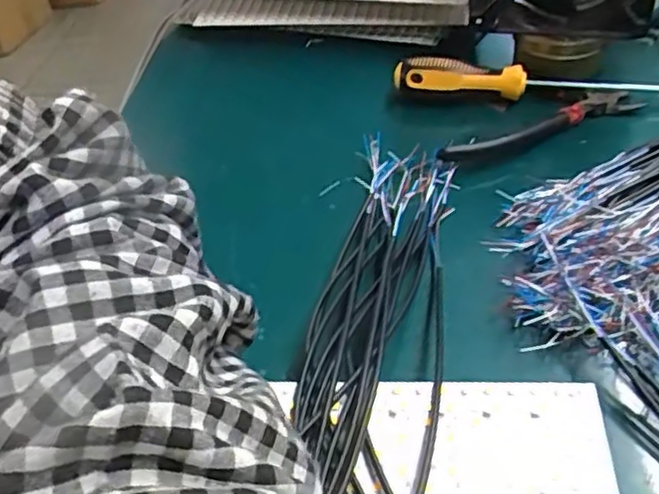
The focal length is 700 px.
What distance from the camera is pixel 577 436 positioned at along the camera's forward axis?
0.256m

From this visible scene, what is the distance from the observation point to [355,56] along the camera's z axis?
553mm

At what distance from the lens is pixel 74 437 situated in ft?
0.547

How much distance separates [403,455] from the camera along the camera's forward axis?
258mm

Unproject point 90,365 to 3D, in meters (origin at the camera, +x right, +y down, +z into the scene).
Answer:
(-0.063, 0.031, 0.188)

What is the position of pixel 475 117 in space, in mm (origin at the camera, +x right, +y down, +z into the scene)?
(99, -88, 473)

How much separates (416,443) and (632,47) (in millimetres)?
371

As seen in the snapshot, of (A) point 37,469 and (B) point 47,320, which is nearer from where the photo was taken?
(A) point 37,469

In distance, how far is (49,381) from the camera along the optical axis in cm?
19.1

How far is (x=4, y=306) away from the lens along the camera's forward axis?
0.751 feet

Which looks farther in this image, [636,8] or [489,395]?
[636,8]

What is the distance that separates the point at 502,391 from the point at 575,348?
0.066 meters

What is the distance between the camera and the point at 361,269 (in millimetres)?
348

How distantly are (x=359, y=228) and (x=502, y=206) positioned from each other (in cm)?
8.1

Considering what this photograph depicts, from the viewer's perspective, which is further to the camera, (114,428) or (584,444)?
(584,444)

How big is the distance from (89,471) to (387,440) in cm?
12.0

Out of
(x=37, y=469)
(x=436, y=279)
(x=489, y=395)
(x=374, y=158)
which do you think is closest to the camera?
(x=37, y=469)

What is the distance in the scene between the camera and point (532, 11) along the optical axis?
0.471 meters

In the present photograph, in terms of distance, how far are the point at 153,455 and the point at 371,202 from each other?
23.7cm

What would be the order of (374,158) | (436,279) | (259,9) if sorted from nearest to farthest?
(436,279)
(374,158)
(259,9)

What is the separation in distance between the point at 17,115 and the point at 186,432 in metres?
0.152

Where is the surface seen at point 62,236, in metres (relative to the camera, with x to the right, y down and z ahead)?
(-0.090, -0.004, 0.240)

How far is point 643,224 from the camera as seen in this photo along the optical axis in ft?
1.081
